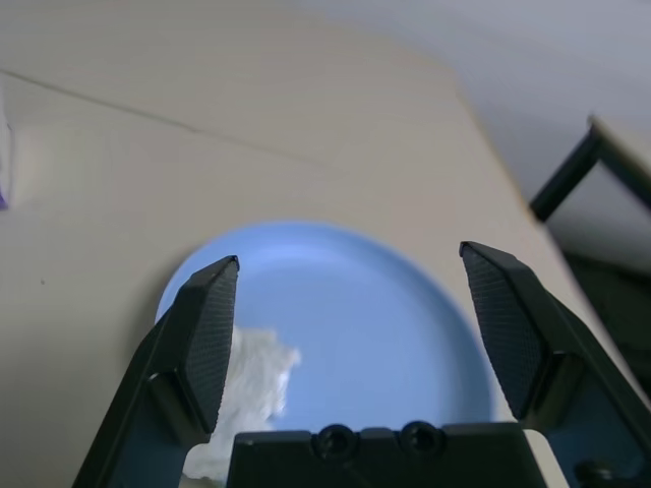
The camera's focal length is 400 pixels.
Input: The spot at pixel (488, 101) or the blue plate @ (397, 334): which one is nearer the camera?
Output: Between the spot at pixel (488, 101) and the blue plate @ (397, 334), the one that comes first in depth is the blue plate @ (397, 334).
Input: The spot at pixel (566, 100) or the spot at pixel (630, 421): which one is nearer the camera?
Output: Between the spot at pixel (566, 100) and the spot at pixel (630, 421), the one that comes first in depth is the spot at pixel (630, 421).
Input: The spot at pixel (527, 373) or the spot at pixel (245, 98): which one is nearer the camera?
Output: Between the spot at pixel (527, 373) and the spot at pixel (245, 98), the one that comes first in depth is the spot at pixel (527, 373).
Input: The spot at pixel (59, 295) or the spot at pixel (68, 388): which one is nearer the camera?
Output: Between the spot at pixel (59, 295) and the spot at pixel (68, 388), the one that comes first in depth is the spot at pixel (68, 388).
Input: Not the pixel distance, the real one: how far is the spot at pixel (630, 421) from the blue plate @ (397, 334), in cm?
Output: The actual distance between the spot at pixel (630, 421) and the blue plate @ (397, 334) is close to 20.4 cm.
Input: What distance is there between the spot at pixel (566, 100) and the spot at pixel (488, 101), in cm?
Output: Taking depth into account, the spot at pixel (566, 100) and the spot at pixel (488, 101) are 19.4 cm apart.
